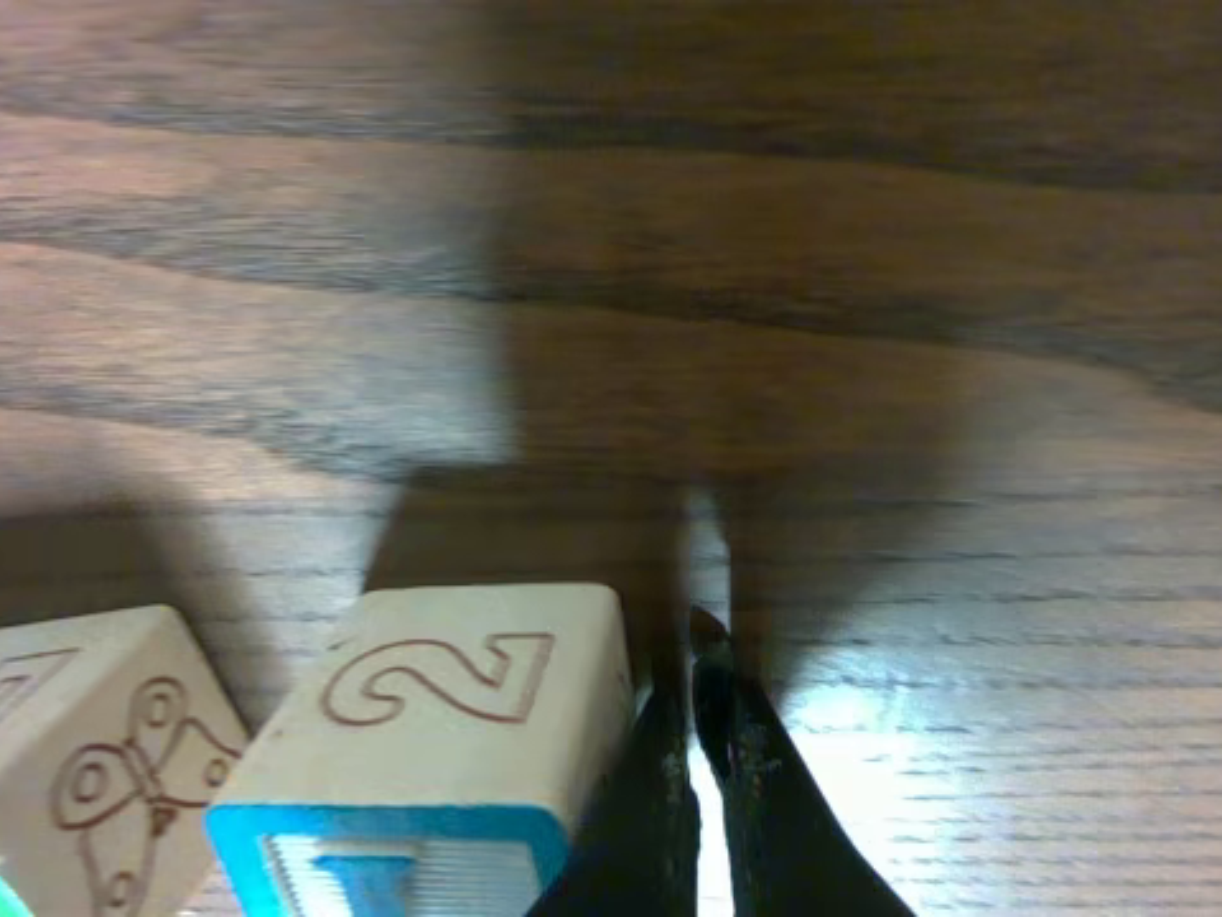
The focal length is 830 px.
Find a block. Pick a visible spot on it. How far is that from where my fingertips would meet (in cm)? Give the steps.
Where the fingertips would meet: pixel (680, 758), depth ≈ 9.5 cm
Block: pixel (398, 806), depth ≈ 6.6 cm
Ahead = object depth - fingertip depth = 6.6 - 9.5 = -2.9 cm
Right of the fingertips ≈ -2.3 cm
Down from the fingertips ≈ -0.7 cm
Straight-line distance = √(ahead² + right² + down²) = √((-2.9)² + (-2.3)² + (-0.7)²) = 3.8 cm
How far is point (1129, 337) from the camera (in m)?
0.073
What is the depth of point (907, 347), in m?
0.075
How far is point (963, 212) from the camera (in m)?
0.070
